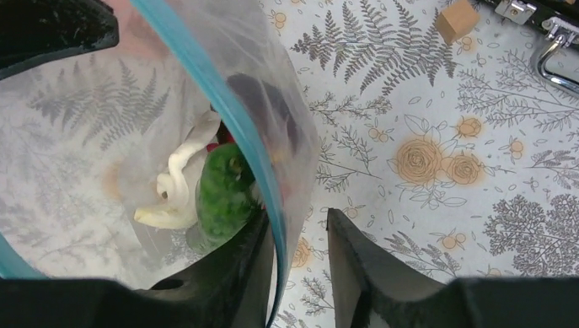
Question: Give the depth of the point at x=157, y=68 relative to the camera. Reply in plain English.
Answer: The depth of the point at x=157, y=68 is 38.0 centimetres.

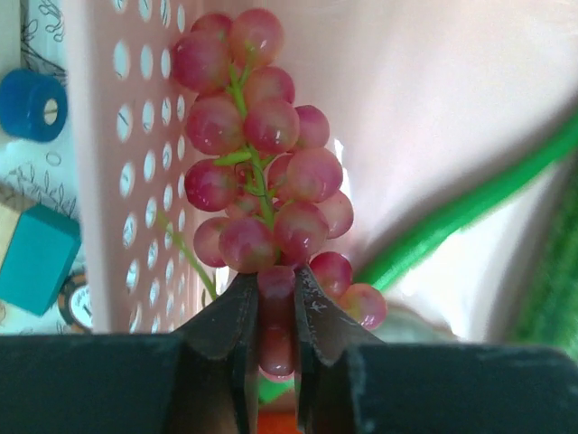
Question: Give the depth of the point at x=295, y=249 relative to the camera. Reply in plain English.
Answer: The depth of the point at x=295, y=249 is 12.2 centimetres.

